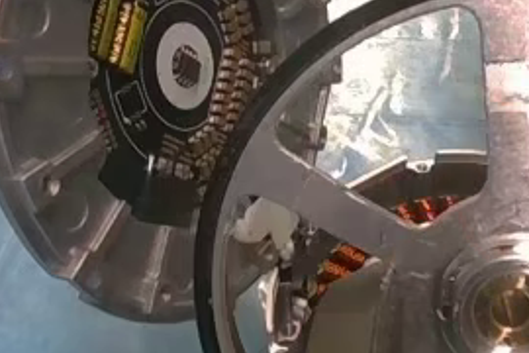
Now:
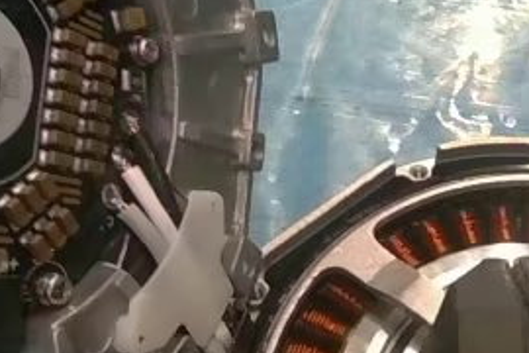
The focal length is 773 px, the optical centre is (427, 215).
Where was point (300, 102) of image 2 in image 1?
hidden
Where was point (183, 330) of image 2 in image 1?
[269, 236]
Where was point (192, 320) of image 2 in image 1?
[275, 232]
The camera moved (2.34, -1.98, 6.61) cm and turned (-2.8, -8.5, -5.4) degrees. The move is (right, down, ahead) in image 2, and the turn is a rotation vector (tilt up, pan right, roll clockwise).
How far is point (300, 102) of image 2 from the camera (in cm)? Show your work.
In image 1: hidden, so can't triangulate
Estimated depth ≈ 19.1 cm
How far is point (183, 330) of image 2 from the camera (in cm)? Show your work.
In image 1: (269, 236)
Lens distortion: small
With the camera's turn undone = (269, 236) rotated by (2.8, 8.5, 5.4) degrees = (386, 189)
Parallax in x = 386 - 183 = 203 px
Pixels from centre = 386 - 427 = -41 px
Depth = (focal length * move right - pixels from centre * move ahead) / parallax = (773 * 2.34 - (-41) * 6.61) / 203 = (1808.82 - (-271.01)) / 203 = 2079.83 / 203 = 10.2 cm
